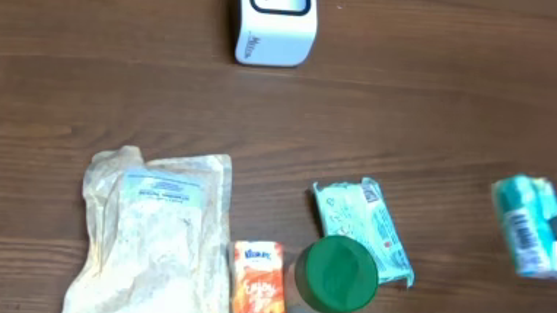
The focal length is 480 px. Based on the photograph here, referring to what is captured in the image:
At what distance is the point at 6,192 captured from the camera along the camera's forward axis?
41.9 centimetres

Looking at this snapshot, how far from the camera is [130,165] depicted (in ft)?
1.43

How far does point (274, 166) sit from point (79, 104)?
22.1 cm

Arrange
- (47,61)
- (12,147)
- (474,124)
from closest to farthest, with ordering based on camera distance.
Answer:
(12,147) → (47,61) → (474,124)

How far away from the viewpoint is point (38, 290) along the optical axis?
392mm

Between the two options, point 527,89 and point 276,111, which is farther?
point 527,89

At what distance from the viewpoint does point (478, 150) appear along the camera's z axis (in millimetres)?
629

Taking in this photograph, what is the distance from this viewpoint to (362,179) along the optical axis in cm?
52.9

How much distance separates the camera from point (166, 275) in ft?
1.34

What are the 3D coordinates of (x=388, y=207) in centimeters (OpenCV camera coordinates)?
(12.1, 5.8, 55.0)

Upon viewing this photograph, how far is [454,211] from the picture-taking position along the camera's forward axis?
576mm

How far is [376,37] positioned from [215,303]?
42.2cm

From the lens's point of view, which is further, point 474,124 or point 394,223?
point 474,124

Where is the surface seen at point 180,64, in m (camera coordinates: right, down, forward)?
(-0.115, -0.106, 0.545)

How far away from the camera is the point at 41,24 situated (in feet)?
1.68

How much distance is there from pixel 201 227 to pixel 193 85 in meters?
0.18

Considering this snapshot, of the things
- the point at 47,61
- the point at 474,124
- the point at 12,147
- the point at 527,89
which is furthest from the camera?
the point at 527,89

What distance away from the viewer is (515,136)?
0.66 meters

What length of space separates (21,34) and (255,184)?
30.9 centimetres

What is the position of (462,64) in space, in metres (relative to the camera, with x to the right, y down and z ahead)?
(0.247, -0.124, 0.690)

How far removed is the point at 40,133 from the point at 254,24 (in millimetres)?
256

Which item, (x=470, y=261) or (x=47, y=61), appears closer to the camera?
(x=47, y=61)

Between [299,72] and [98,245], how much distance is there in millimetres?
325
